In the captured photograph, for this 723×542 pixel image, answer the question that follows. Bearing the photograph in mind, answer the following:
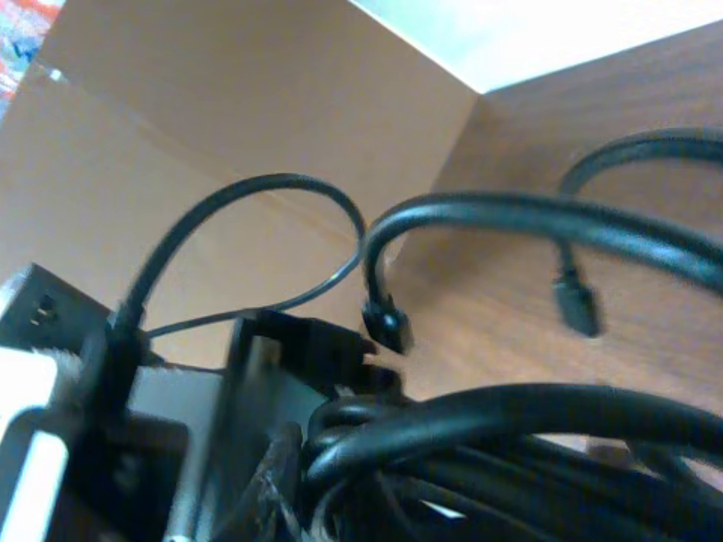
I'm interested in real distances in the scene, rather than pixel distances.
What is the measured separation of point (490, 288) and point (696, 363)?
31.8cm

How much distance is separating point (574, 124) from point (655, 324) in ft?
1.218

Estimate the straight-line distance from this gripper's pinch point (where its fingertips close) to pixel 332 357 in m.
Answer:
0.090

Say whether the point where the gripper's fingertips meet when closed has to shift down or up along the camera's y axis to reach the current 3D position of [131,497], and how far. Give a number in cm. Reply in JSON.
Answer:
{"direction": "down", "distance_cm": 2.1}

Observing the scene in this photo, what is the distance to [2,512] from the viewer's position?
0.097 metres

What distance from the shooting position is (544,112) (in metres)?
0.839

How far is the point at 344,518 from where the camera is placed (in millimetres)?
62

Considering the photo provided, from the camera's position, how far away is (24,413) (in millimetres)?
105

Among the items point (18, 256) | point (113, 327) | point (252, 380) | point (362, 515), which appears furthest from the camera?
point (18, 256)

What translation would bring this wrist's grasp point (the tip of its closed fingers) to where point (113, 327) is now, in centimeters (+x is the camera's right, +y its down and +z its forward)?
(-6.1, -1.9, 3.5)

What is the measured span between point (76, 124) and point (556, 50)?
82.1 cm

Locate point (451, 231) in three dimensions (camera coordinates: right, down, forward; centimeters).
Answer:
(16.5, -7.4, 92.5)

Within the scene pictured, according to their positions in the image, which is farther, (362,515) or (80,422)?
(80,422)

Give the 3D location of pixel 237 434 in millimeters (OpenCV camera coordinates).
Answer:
(-39, 51, 151)

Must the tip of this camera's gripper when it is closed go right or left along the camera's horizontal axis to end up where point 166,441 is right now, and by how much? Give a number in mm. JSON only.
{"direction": "left", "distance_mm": 46}

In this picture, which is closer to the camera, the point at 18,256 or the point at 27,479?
the point at 27,479

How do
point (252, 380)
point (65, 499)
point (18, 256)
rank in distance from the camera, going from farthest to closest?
point (18, 256) → point (252, 380) → point (65, 499)

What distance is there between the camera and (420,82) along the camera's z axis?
1.011 meters

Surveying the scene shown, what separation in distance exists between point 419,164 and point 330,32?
1.034ft

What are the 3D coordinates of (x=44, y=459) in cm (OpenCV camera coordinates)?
(-6.7, 4.0, 9.9)

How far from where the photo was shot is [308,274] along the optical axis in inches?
39.36

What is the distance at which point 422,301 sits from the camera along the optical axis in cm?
90.0

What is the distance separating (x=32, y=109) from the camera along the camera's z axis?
31.37 inches

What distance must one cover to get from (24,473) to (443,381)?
2.262 ft

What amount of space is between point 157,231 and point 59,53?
339 millimetres

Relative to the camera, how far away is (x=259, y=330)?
168 millimetres

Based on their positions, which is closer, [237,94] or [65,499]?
[65,499]
